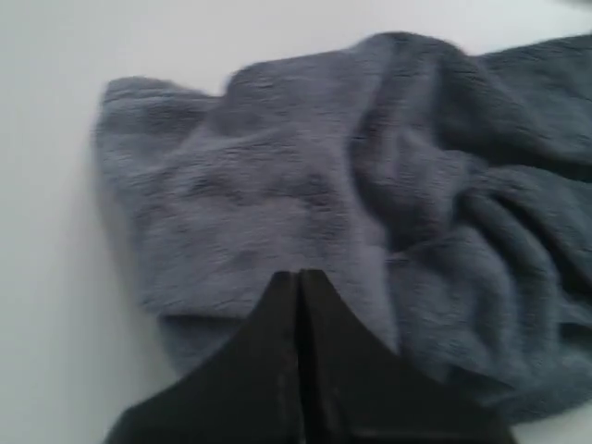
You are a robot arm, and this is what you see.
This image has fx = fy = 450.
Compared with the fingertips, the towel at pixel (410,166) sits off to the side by 6 cm right.
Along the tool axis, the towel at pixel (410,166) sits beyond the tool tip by 12 cm.
